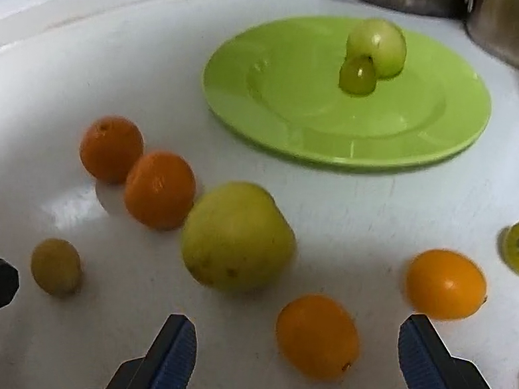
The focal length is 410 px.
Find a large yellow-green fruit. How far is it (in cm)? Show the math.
Location: (237, 234)
Opposite edges: (204, 193), (263, 288)
Span in pixels = sqrt((263 - 204)^2 + (288 - 193)^2) = 112 px
Physical span: about 4.8 cm
Distance from the camera = focal length * physical span / span in pixels = 410 * 4.8 / 112 = 17.6 cm
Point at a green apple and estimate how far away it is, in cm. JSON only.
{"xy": [378, 45], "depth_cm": 29.5}
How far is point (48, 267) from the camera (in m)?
0.17
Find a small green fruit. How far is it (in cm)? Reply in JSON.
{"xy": [357, 75], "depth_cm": 28.8}
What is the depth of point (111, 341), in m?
0.17
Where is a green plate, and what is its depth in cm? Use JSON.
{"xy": [292, 127], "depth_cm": 26.1}
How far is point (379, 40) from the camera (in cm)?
29.5
